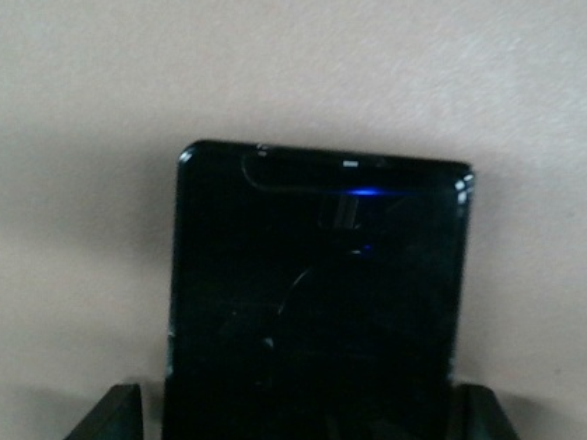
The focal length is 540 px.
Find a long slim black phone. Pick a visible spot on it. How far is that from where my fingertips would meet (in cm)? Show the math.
Where the fingertips would meet: at (306, 400), depth ≈ 16.4 cm
Long slim black phone: at (318, 327), depth ≈ 13.0 cm
Forward = object depth − fingertip depth = 13.0 − 16.4 = -3.4 cm
Right of the fingertips ≈ 0.5 cm
Down from the fingertips ≈ -3.0 cm
Total distance = √(forward² + right² + down²) = √((-3.4)² + 0.5² + (-3.0)²) = 4.6 cm
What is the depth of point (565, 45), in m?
0.133
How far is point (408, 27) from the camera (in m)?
0.134
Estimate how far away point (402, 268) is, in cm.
12.7
